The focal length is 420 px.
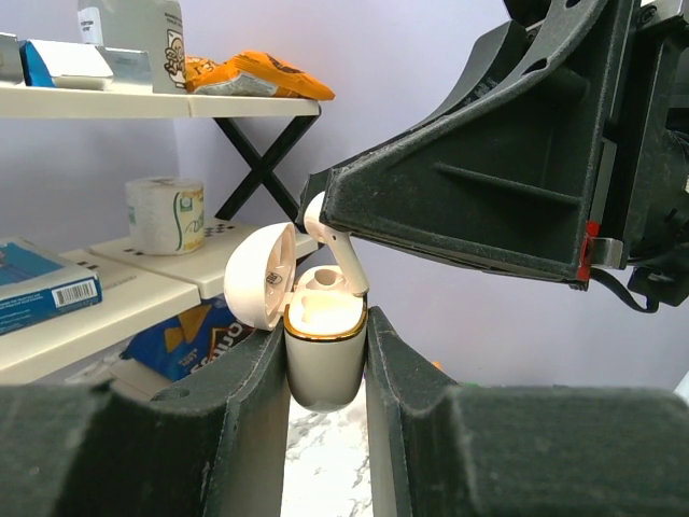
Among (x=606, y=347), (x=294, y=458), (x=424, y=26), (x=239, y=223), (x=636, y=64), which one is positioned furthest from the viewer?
(x=239, y=223)

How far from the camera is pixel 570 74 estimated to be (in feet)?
0.429

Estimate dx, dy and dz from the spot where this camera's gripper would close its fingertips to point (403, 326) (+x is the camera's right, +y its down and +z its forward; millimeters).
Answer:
(106, 94, 604)

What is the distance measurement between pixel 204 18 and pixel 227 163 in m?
0.248

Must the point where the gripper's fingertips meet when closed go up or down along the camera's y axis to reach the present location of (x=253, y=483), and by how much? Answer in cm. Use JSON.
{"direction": "down", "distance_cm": 2.5}

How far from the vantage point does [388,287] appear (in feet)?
2.418

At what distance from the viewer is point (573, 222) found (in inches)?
5.15

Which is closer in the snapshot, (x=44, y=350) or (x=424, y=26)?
(x=44, y=350)

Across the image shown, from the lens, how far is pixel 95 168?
0.672 metres

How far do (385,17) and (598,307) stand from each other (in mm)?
534

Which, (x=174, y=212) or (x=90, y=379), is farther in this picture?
(x=90, y=379)

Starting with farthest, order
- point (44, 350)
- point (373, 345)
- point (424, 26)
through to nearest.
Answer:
1. point (424, 26)
2. point (44, 350)
3. point (373, 345)

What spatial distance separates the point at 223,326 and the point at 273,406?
61.9 centimetres

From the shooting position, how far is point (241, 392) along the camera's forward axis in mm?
77

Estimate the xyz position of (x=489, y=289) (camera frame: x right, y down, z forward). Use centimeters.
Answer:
(22.7, 4.1, 67.5)

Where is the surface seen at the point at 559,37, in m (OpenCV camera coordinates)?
(0.067, -0.072, 0.132)

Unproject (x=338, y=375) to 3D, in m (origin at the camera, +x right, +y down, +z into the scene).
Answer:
(-0.002, 0.030, 0.111)

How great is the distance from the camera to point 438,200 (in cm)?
12.3

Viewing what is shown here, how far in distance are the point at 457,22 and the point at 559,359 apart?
1.747ft

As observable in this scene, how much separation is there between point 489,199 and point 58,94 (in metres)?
0.338

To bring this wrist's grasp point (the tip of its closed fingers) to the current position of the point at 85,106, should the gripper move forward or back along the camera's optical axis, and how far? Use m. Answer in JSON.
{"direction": "forward", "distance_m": 0.182}

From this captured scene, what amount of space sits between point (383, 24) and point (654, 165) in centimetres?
58.3

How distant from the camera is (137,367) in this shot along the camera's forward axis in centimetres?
67.9

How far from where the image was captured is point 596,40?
134mm

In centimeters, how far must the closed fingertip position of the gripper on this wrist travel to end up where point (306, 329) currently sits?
4.0

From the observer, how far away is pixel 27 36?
0.595 metres

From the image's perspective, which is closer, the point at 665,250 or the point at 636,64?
the point at 636,64
